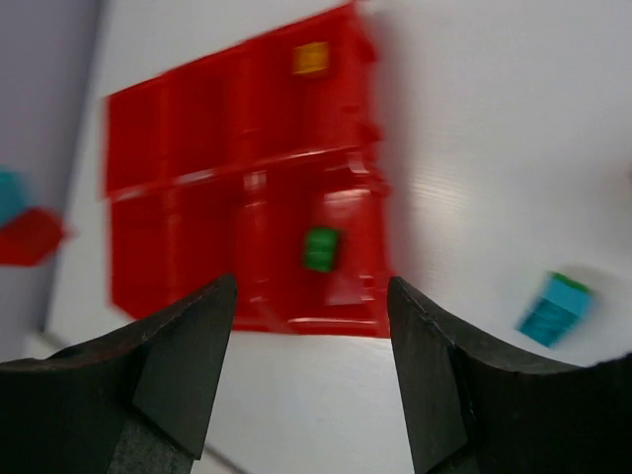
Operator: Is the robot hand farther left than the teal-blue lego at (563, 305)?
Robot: yes
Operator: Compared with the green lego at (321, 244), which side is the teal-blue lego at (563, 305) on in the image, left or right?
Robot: right
